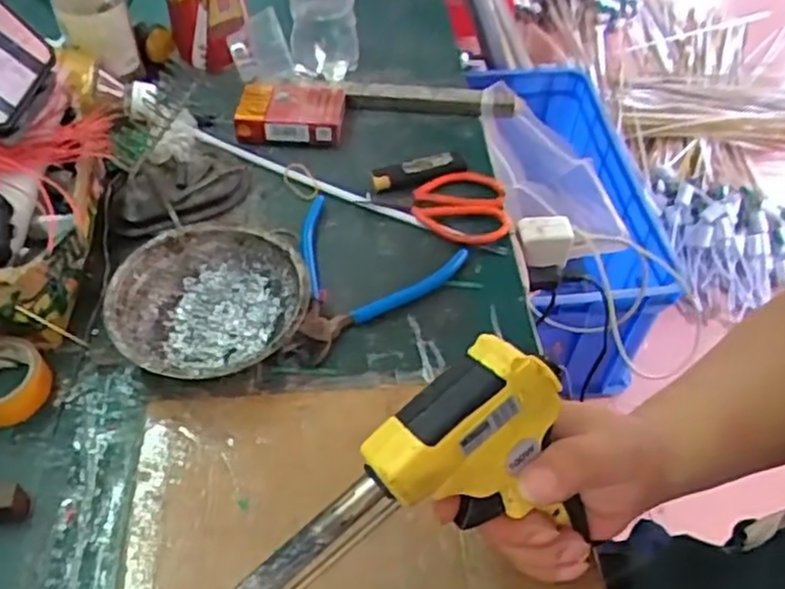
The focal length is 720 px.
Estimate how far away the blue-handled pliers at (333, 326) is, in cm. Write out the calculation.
Edge pixels: (307, 212), (461, 269)
True size parallel to the image plane ~ 11.6 cm
Apparent size = sqrt((461 - 307)**2 + (269 - 212)**2) = 164 px
Distance from the camera = focal length * true size / apparent size = 720 * 11.6 / 164 = 50.9 cm
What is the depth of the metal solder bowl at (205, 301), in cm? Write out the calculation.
Edge pixels: (103, 301), (309, 301)
True size parallel to the image plane ~ 13.6 cm
Apparent size = 309 - 103 = 206 px
Distance from the camera = focal length * true size / apparent size = 720 * 13.6 / 206 = 47.5 cm
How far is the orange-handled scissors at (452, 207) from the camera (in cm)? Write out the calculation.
Edge pixels: (410, 210), (506, 210)
True size parallel to the image plane ~ 7.6 cm
Apparent size = 506 - 410 = 96 px
Distance from the camera = focal length * true size / apparent size = 720 * 7.6 / 96 = 57.0 cm
